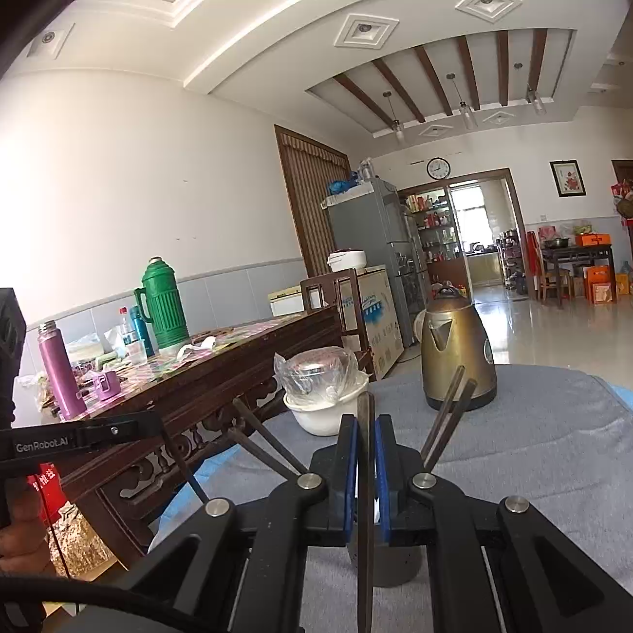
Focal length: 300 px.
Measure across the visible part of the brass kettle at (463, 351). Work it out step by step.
Actual size ≈ 13.7 cm
Edge pixels: (421, 358), (491, 348)
Apparent size = √((491 − 421)² + (358 − 348)²) = 71 px
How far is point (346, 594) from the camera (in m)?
0.226
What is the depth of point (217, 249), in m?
1.727
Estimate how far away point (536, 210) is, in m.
3.465
